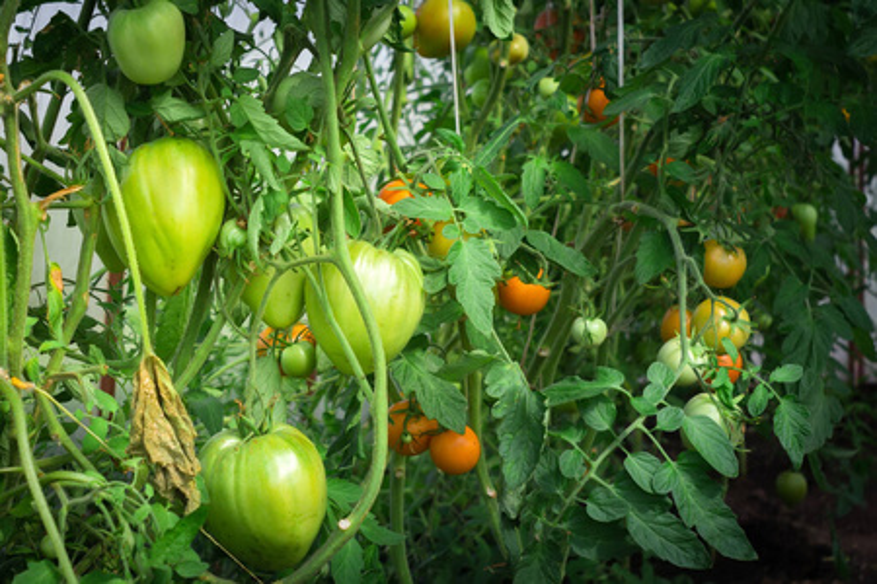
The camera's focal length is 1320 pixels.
| camera-to-green tomato @ x=170, y=211 distance (millimetres) | 880 |
| the green leaf @ x=517, y=421 longest visible dimension (millimetres) | 94 |
| gripper opening for the serrated leaf @ x=474, y=281 (millimetres) | 36 |
